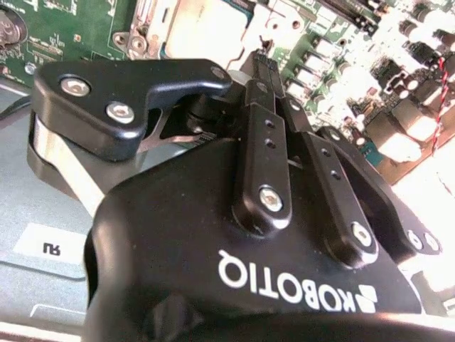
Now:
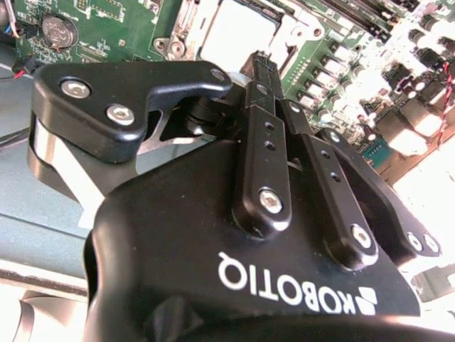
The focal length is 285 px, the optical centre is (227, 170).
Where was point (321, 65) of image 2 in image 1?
[302, 62]
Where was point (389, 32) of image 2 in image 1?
[376, 24]
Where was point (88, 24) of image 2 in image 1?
[37, 17]
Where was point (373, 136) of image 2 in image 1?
[362, 140]
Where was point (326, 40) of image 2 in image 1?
[307, 34]
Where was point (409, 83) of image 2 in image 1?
[401, 82]
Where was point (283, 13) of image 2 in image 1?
[255, 3]
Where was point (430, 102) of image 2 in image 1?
[424, 102]
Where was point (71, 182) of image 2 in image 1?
on the gripper
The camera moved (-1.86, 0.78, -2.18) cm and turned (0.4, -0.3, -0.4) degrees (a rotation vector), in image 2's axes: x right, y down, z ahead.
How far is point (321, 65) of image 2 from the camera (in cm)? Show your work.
Same point in image 1: (302, 62)
Lens distortion: small
Without the rotation = (302, 62) rotated by (-0.4, 0.3, 0.4) degrees = (304, 65)
Disparity in x = 304 - 321 = -17 px
Pixels from centre = 304 - 227 = 77 px
Depth = (focal length * move right - pixels from centre * move ahead) / disparity = (285 * (-1.86) - 77 * (-2.18)) / (-17) = (-530.1 - (-167.86)) / (-17) = -362.24 / (-17) = 21.3 cm
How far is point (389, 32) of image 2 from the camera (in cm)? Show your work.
Same point in image 1: (376, 24)
Lens distortion: small
Without the rotation = (376, 24) rotated by (-0.4, 0.3, 0.4) degrees = (378, 27)
Disparity in x = 378 - 389 = -11 px
Pixels from centre = 378 - 227 = 151 px
Depth = (focal length * move right - pixels from centre * move ahead) / disparity = (285 * (-1.86) - 151 * (-2.18)) / (-11) = (-530.1 - (-329.18)) / (-11) = -200.92 / (-11) = 18.3 cm
